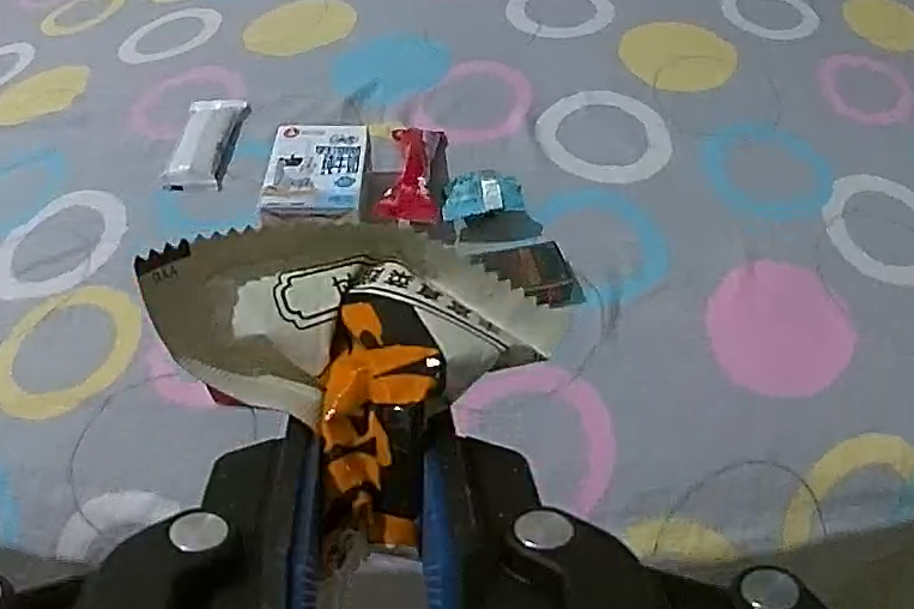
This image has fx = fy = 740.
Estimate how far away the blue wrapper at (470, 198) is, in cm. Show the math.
True span ≈ 5.0 cm
Endpoints: (442, 208), (516, 183)
Apparent span = √((516 − 442)² + (208 − 183)²) = 78 px
Distance from the camera = focal length × true span / apparent span = 740 × 5.0 / 78 = 47.4 cm
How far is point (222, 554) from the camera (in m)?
0.072
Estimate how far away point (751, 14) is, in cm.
63.8
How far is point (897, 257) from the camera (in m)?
0.407
